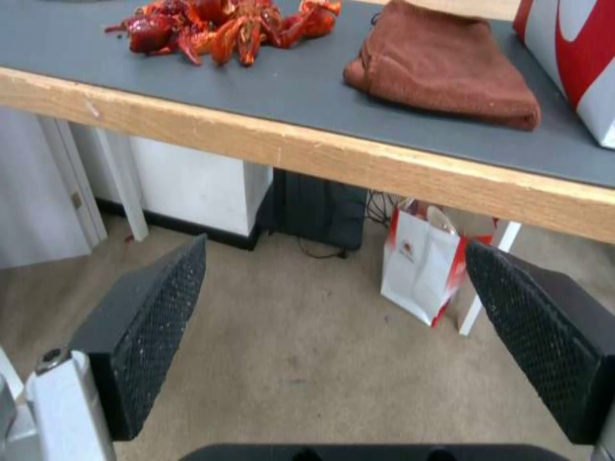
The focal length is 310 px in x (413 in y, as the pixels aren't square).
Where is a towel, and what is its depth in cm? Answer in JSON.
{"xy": [423, 58], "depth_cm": 28.2}
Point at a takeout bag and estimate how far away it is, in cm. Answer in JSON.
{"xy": [423, 267], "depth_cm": 97.1}
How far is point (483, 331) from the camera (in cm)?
103.2
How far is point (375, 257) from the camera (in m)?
1.206
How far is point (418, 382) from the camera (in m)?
0.931
